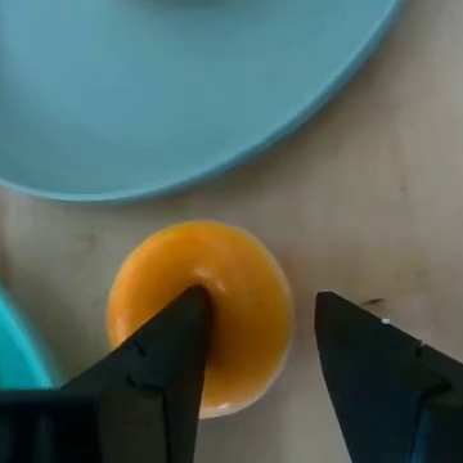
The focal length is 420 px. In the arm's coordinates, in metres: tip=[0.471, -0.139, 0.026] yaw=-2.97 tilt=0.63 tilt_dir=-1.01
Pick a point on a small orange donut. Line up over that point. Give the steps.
Small orange donut: pixel (246, 304)
Spot straight below the gripper: (267, 309)
Error right in the picture: about -0.004 m
Error up in the picture: about 0.001 m
Picture right, in the arm's axes = (cos(yaw), sin(yaw)) = (cos(-2.97), sin(-2.97)) = (-0.985, -0.171)
Picture up, in the arm's axes = (-sin(yaw), cos(yaw)) = (0.171, -0.985)
Move = error right * picture right + error up * picture up = -0.004 * (-0.985, -0.171) + 0.001 * (0.171, -0.985) = (0.004, 0.000) m
Goal = tip + move = (0.471, -0.139) + (0.004, 0.000) = (0.475, -0.139) m
Distance to move = sqrt(0.004^2 + 0.000^2) = 0.004 m
Already lined up (within 0.02 m)? 0.004 < 0.02, so yes
